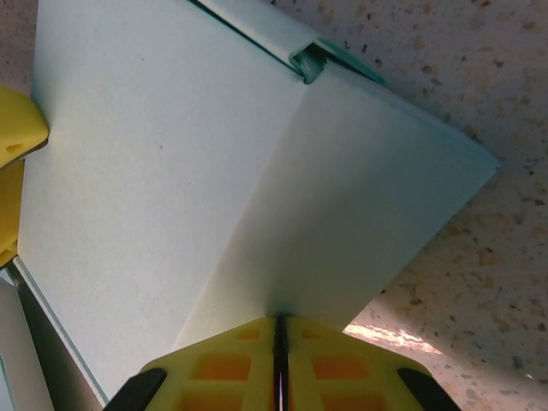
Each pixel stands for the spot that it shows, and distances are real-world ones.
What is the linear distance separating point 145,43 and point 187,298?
0.241 ft

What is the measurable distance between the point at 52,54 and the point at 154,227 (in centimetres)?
6.9

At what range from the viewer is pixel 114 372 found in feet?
0.438

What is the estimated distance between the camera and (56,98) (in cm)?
11.4

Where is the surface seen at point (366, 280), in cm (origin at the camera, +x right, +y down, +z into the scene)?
(2.5, 1.9, 9.1)

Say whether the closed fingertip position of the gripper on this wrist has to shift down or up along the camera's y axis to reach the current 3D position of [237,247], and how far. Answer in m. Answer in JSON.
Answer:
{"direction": "up", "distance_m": 0.024}

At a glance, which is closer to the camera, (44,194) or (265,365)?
(265,365)

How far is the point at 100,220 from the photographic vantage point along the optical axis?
0.118 m

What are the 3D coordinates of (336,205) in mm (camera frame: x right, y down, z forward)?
(15, -1, 80)

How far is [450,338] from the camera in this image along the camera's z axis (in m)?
0.090

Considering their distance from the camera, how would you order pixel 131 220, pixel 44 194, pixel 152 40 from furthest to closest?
pixel 44 194 > pixel 131 220 > pixel 152 40

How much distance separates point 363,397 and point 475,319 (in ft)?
0.154

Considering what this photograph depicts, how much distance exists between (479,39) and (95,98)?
0.107 metres

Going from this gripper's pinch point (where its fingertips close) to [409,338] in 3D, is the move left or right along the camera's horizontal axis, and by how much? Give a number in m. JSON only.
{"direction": "right", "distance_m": 0.038}

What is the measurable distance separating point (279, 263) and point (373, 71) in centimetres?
5.7

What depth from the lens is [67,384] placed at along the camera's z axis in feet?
0.788

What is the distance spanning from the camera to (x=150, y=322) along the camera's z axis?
11.3cm

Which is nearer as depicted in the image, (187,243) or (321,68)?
(321,68)

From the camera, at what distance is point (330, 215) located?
8.2 cm

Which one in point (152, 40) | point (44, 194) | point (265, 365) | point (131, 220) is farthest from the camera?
point (44, 194)

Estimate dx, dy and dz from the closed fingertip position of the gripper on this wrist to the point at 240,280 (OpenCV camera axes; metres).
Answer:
(-0.011, -0.015, 0.000)

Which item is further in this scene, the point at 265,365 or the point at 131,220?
the point at 131,220

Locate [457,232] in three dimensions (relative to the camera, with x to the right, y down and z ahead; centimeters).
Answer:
(4.6, 0.6, 8.5)

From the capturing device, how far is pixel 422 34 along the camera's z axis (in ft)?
0.266

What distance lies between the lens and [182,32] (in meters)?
0.081

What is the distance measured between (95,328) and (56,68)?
99 mm

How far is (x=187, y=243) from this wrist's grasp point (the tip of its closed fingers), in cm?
3.7
